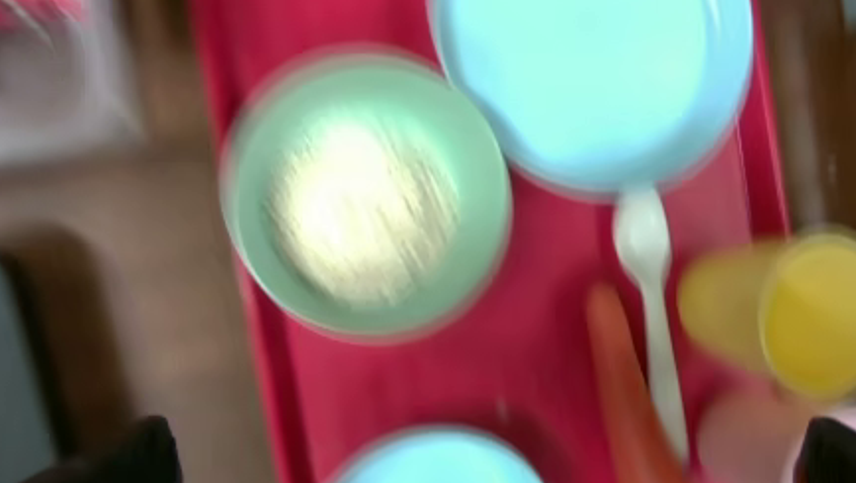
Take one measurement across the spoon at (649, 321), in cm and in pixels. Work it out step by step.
Physical size ≈ 12.5 cm
Edges: (638, 191), (658, 418)
Size in pixels = √((658 − 638)² + (418 − 191)²) = 228 px
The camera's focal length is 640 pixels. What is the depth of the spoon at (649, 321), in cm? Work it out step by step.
Distance = focal length × physical size ÷ size in pixels = 640 × 12.5 ÷ 228 = 35.1 cm
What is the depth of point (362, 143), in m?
0.307
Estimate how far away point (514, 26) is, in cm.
33.8
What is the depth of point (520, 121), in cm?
33.9
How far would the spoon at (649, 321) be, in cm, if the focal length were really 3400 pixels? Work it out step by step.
Distance = focal length × physical size ÷ size in pixels = 3400 × 12.5 ÷ 228 = 186.4 cm
